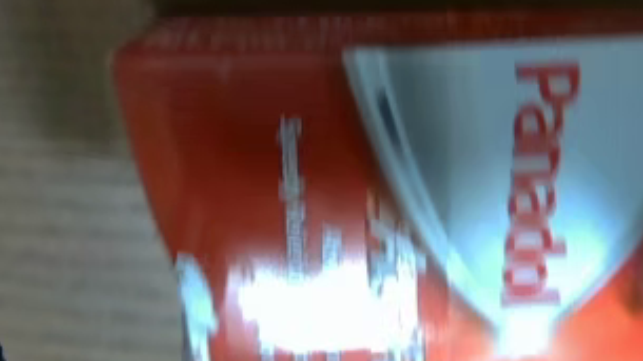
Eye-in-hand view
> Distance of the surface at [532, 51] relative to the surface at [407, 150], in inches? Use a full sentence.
Between the surface at [407, 150] and the surface at [532, 51], the distance is 0.8 in.
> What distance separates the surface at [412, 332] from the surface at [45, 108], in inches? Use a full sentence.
The vector from the surface at [412, 332] to the surface at [45, 108] has a length of 3.1 in.
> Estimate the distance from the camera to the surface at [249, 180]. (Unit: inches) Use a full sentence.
The surface at [249, 180] sits 3.8 in from the camera.
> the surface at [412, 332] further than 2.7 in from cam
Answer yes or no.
yes
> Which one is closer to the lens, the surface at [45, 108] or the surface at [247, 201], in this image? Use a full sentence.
Measured from the camera, the closer of the surface at [45, 108] and the surface at [247, 201] is the surface at [247, 201].
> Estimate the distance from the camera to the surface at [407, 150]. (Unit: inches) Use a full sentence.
Along the camera's viewing axis, the surface at [407, 150] is 3.7 in out.
